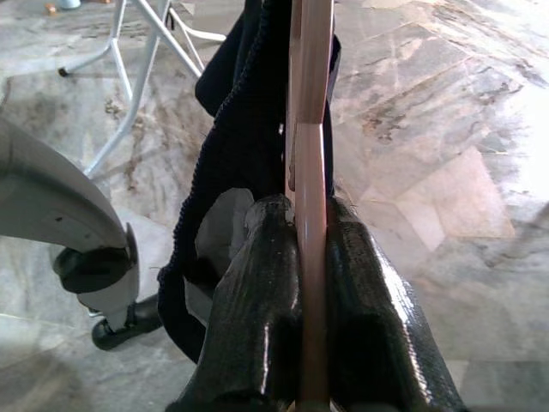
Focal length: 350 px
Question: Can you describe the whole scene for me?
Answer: A pair of shiny black gripper fingers is closed around a pinkish-brown bar, with dark navy fabric hanging next to it. Below is a floor with a grey and beige marble pattern. On the left there are white metal legs and part of a grey chair-like base with a black caster.

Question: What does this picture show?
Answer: Two black gripper fingers hold a pinkish-brown bar with dark fabric hanging beside it, above a marble-patterned floor.

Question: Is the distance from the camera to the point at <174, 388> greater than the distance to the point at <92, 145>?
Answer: No.

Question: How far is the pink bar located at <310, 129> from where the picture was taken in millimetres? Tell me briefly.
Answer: Its depth is about 78 millimetres.

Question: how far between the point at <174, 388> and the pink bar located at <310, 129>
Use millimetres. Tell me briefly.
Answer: They're about 730 millimetres apart.

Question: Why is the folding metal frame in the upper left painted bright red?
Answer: The metal frame in the upper left is actually white, not red.

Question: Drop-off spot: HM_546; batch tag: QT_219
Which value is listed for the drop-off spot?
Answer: The drop-off spot is listed as HM_546.

